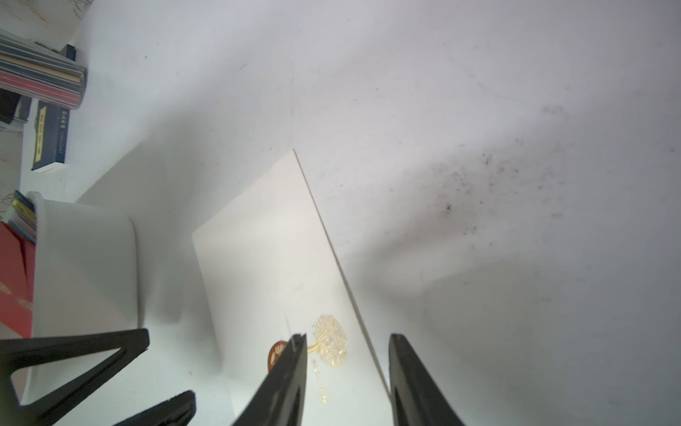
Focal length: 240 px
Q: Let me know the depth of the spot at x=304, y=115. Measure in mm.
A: 149 millimeters
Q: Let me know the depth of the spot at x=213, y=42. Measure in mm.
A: 205 millimeters
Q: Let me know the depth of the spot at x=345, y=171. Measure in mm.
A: 131 millimeters
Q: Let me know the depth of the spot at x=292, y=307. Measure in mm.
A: 141 millimeters
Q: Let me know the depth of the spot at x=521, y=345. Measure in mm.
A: 91 millimeters
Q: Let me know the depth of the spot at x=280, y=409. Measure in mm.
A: 65 millimeters
